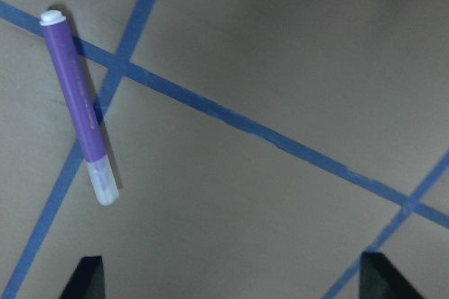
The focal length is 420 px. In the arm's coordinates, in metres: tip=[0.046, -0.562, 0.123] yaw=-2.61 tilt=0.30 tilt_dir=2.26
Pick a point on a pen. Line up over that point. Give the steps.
Pen: at (80, 116)
Going straight down, the gripper lands at: (205, 119)
Offset right in the image ≈ -0.081 m
Offset up in the image ≈ 0.008 m
Image right, in the arm's axes = (cos(yaw), sin(yaw)) = (cos(-2.61), sin(-2.61)) = (-0.862, -0.507)
Image up, in the arm's axes = (-sin(yaw), cos(yaw)) = (0.507, -0.862)
Move = offset right * image right + offset up * image up = -0.081 * (-0.862, -0.507) + 0.008 * (0.507, -0.862) = (0.074, 0.034) m
Goal = tip + move = (0.046, -0.562) + (0.074, 0.034) = (0.120, -0.528) m
Distance to move = sqrt(0.074^2 + 0.034^2) = 0.081 m
Already lined up (within 0.02 m)? 0.081 >= 0.02, so no
